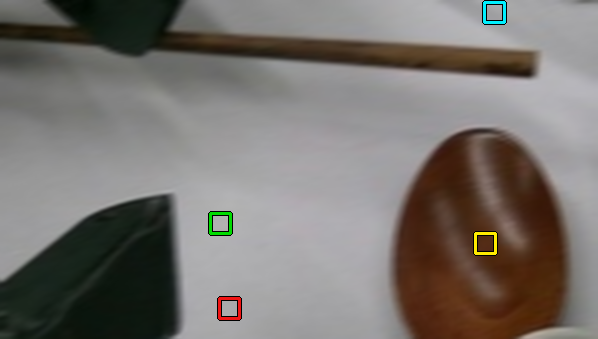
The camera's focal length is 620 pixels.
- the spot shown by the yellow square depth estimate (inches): 5.5
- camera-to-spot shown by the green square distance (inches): 7.1
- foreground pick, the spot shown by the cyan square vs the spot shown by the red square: spot shown by the red square
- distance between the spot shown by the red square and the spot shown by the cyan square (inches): 5.5
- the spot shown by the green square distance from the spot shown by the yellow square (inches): 3.0
